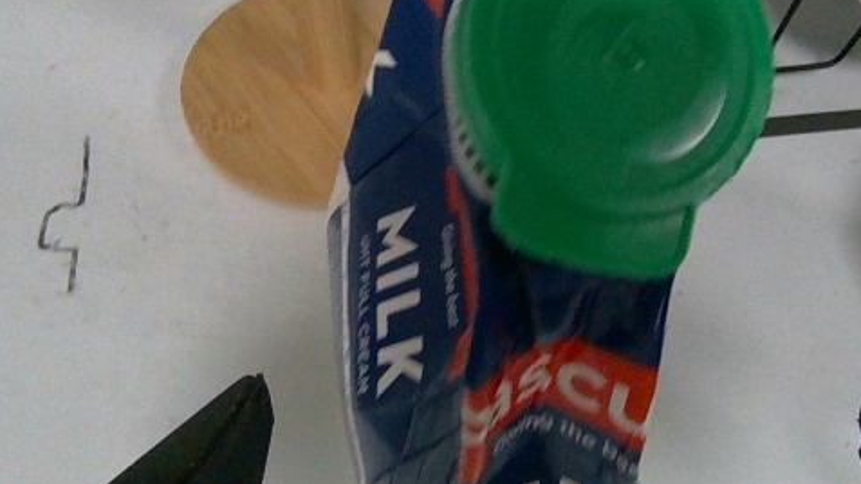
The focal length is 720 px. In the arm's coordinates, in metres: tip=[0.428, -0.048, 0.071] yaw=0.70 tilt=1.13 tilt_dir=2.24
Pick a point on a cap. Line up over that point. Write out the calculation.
Cap: pixel (607, 76)
Spot straight below the gripper: (550, 383)
Offset right in the picture ≈ -0.003 m
Offset up in the picture ≈ 0.005 m
Picture right, in the arm's axes = (cos(yaw), sin(yaw)) = (cos(0.70), sin(0.70)) = (0.765, 0.644)
Picture up, in the arm's axes = (-sin(yaw), cos(yaw)) = (-0.644, 0.765)
Move = offset right × picture right + offset up × picture up = -0.003 × (0.765, 0.644) + 0.005 × (-0.644, 0.765) = (-0.006, 0.002) m
Target = tip + move = (0.428, -0.048) + (-0.006, 0.002) = (0.422, -0.046) m
Length of the move = √((-0.006)² + 0.002²) = 0.006 m
Lined up already (within 0.02 m)? 0.006 < 0.02, so yes
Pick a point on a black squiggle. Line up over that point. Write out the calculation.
Black squiggle: pixel (83, 179)
Spot straight below the gripper: (550, 383)
Offset right in the picture ≈ -0.163 m
Offset up in the picture ≈ 0.141 m
Picture right, in the arm's axes = (cos(yaw), sin(yaw)) = (cos(0.70), sin(0.70)) = (0.765, 0.644)
Picture up, in the arm's axes = (-sin(yaw), cos(yaw)) = (-0.644, 0.765)
Move = offset right × picture right + offset up × picture up = -0.163 × (0.765, 0.644) + 0.141 × (-0.644, 0.765) = (-0.215, 0.003) m
Target = tip + move = (0.428, -0.048) + (-0.215, 0.003) = (0.213, -0.045) m
Length of the move = √((-0.215)² + 0.003²) = 0.215 m
Lined up already (within 0.02 m)? 0.215 ≥ 0.02, so no
